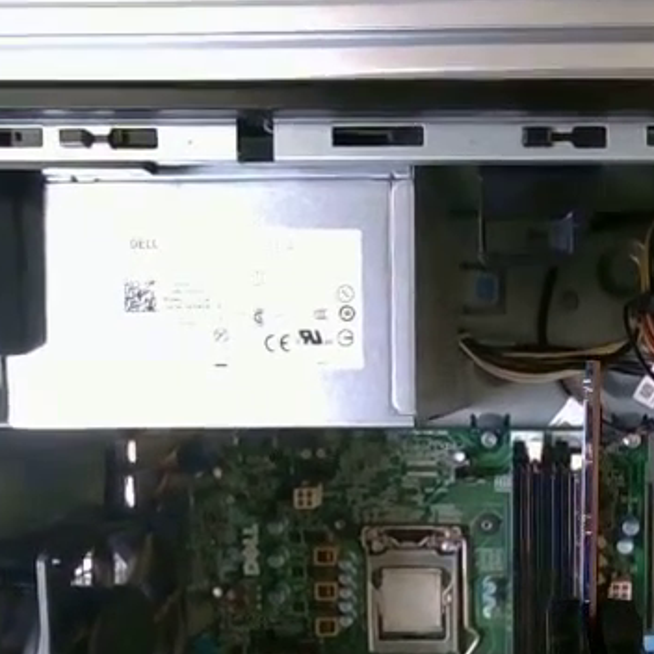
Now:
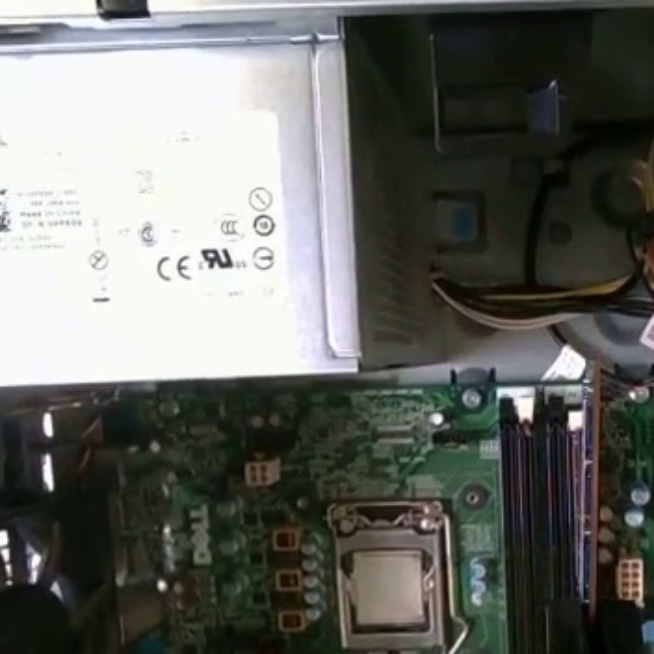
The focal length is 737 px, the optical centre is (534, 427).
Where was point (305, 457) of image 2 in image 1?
[344, 486]
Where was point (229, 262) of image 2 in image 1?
[319, 340]
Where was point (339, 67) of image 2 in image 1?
[409, 198]
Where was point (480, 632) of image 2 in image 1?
[488, 642]
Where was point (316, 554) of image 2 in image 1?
[351, 569]
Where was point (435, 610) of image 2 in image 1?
[451, 621]
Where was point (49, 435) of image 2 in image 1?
[132, 460]
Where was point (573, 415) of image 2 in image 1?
[575, 457]
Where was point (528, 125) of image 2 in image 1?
[549, 244]
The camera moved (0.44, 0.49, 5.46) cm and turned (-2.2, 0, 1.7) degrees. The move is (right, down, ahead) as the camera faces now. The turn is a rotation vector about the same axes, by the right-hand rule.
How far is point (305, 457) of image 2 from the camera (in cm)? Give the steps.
In image 1: (344, 486)
Lens distortion: small
Corrected for the turn = (344, 486) rotated by (2.2, 0, -1.7) degrees = (346, 463)
Disparity in x = 346 - 305 = 41 px
Pixels from centre = 346 - 534 = -188 px
Depth = (focal length * move right - pixels from centre * move ahead) / disparity = (737 * 0.44 - (-188) * 5.46) / 41 = (324.28 - (-1026.48)) / 41 = 1350.76 / 41 = 32.9 cm
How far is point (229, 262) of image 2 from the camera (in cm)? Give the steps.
In image 1: (319, 340)
Lens distortion: small
Corrected for the turn = (319, 340) rotated by (2.2, 0, -1.7) degrees = (315, 318)
Disparity in x = 315 - 229 = 86 px
Pixels from centre = 315 - 534 = -219 px
Depth = (focal length * move right - pixels from centre * move ahead) / disparity = (737 * 0.44 - (-219) * 5.46) / 86 = (324.28 - (-1195.74)) / 86 = 1520.02 / 86 = 17.7 cm
